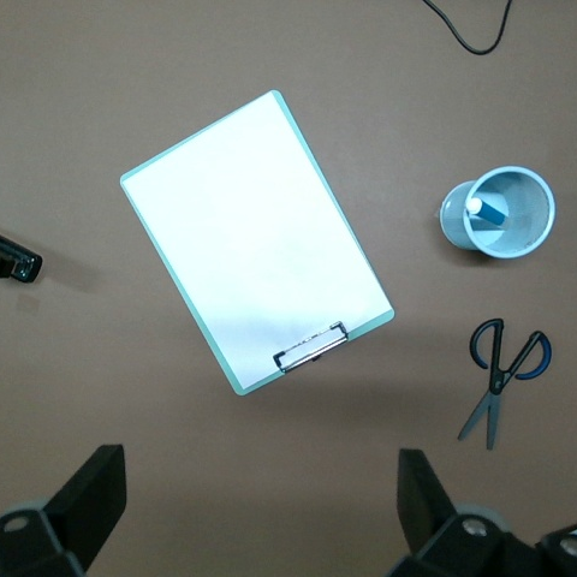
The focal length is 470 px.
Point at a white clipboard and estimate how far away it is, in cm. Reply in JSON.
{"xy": [241, 215], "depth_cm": 56.4}
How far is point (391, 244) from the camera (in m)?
0.561
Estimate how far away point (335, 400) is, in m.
0.580
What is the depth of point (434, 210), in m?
0.555
